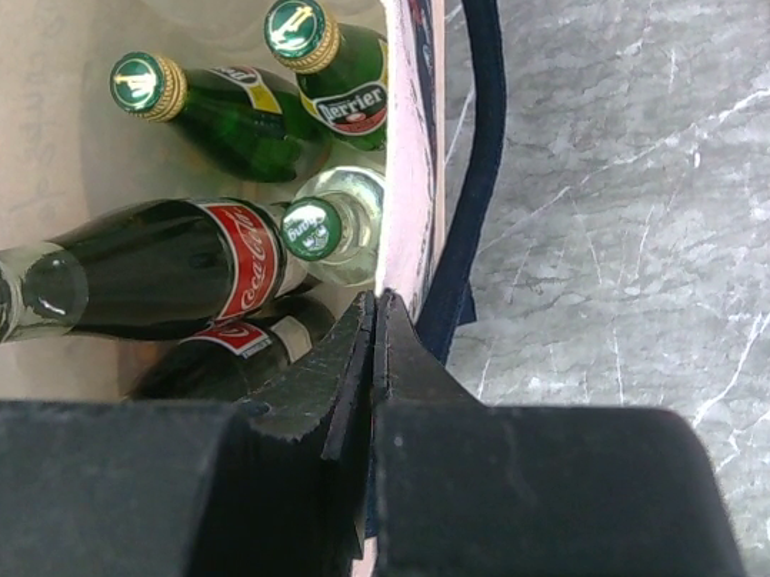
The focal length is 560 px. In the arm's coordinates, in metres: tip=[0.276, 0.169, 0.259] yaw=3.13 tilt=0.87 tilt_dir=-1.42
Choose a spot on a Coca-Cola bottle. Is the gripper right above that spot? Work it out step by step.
Coca-Cola bottle: at (160, 269)
Spot straight below the gripper: (463, 255)
Gap right in the picture ≈ -0.097 m
Gap up in the picture ≈ 0.005 m (measured parallel to the ground, though from here the point appears below the landing spot)
Picture right, in the arm's axes = (cos(yaw), sin(yaw)) = (cos(3.13), sin(3.13)) = (-1.000, 0.012)
Picture up, in the arm's axes = (-sin(yaw), cos(yaw)) = (-0.012, -1.000)
Move = gap right · picture right + gap up · picture up = -0.097 · (-1.000, 0.012) + 0.005 · (-0.012, -1.000) = (0.097, -0.006) m
Goal = tip + move = (0.276, 0.169) + (0.097, -0.006) = (0.373, 0.163) m
Distance to move = √(0.097² + (-0.006)²) = 0.097 m
Lined up (within 0.02 m)? 0.097 ≥ 0.02, so no
